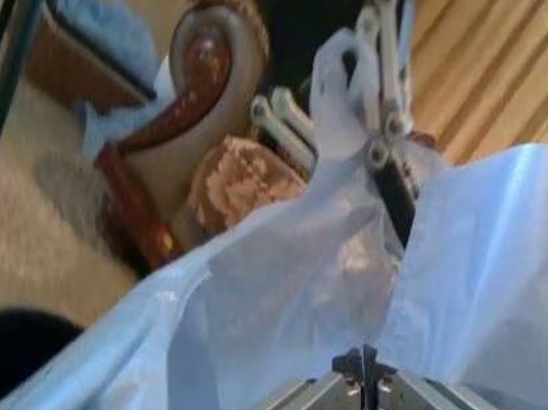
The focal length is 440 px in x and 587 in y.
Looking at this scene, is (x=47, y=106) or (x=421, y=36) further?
(x=421, y=36)

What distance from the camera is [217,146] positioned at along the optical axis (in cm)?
110.8

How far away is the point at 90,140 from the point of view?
5.208ft

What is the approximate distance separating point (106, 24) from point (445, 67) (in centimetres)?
178.2

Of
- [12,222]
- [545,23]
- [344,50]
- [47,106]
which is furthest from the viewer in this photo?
[545,23]

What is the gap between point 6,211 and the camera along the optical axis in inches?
40.95

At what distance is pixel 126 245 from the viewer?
4.195ft

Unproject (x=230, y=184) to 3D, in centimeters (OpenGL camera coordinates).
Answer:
(-9.7, 3.4, -103.7)

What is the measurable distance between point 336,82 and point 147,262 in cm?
104.2

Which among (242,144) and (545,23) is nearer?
(242,144)

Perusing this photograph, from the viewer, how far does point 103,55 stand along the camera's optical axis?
165.8 cm

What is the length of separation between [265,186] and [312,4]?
799 millimetres

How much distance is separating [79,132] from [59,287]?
0.729m

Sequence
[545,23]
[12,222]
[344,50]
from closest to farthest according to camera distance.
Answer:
[344,50] < [12,222] < [545,23]

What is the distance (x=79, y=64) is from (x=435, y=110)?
1.807 meters

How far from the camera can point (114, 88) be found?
171.6 centimetres

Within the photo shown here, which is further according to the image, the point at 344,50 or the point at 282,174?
the point at 282,174

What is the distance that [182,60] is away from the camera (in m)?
1.214

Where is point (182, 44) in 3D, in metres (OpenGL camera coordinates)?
(-0.241, 0.323, -1.225)

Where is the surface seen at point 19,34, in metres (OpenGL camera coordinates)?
(-0.297, 0.151, -0.563)

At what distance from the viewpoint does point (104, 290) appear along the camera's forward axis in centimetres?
112.1

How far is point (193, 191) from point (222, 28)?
0.348 m

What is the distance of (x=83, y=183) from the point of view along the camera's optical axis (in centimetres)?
140.3
